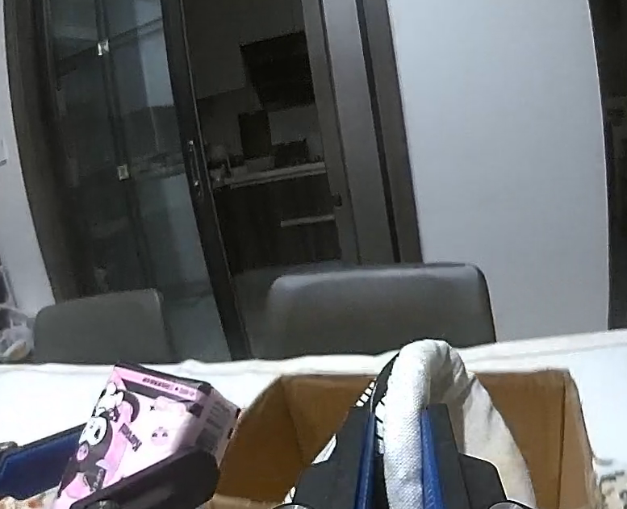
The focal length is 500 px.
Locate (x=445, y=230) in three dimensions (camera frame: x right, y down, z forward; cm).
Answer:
(39.4, -7.5, 145.4)

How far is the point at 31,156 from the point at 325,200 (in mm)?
2104

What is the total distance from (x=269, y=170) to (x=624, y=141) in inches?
103.42

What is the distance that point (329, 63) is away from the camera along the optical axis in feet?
5.33

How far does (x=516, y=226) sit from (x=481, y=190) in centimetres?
15.2

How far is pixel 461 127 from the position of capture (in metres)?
1.35

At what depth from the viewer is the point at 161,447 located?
0.14 m

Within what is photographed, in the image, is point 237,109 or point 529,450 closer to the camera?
point 529,450

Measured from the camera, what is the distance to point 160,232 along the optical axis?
1879 millimetres

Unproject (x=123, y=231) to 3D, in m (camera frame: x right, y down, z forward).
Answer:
(-0.778, -0.102, 1.924)

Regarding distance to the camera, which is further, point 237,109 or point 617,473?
point 237,109

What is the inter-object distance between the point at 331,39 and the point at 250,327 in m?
1.79

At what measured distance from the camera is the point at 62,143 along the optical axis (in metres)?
1.89

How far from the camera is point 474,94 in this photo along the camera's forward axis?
1.31 meters

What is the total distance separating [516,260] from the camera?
1418 mm

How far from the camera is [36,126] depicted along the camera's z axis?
1.84m

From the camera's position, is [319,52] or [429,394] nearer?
[429,394]
